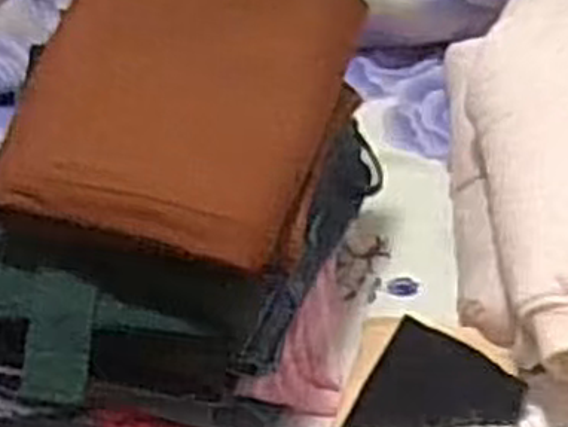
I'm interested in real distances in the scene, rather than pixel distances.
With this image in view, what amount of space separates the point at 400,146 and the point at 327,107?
0.245 metres

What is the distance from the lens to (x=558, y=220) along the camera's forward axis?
65.3cm

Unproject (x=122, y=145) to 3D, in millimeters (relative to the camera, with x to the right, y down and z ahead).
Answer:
(-93, -40, 629)

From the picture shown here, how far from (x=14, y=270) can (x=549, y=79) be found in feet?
1.183

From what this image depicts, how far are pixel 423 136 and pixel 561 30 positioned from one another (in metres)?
0.203

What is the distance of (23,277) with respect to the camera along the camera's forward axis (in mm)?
628

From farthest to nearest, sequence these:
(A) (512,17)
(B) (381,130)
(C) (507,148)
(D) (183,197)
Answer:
(B) (381,130) > (A) (512,17) > (C) (507,148) > (D) (183,197)

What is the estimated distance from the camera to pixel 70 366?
617mm

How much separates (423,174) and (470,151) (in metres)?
0.090

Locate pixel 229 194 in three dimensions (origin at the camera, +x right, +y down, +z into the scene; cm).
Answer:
(-3.1, -1.1, 62.7)

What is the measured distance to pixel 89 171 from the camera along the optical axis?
0.623 metres

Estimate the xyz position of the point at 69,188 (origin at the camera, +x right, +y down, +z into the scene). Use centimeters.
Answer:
(-12.3, -1.4, 62.3)

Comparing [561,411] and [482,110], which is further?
[482,110]

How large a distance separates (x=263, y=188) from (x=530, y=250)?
0.164 meters

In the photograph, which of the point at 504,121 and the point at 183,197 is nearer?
the point at 183,197

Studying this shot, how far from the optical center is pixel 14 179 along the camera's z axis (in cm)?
62.5

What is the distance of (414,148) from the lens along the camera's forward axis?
912 mm

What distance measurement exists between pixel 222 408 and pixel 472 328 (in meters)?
0.172

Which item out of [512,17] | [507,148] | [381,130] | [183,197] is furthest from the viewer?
[381,130]

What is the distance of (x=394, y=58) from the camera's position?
0.996 metres

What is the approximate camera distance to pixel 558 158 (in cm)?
67.7

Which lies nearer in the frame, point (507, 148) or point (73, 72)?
point (73, 72)

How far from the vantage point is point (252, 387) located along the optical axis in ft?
2.332
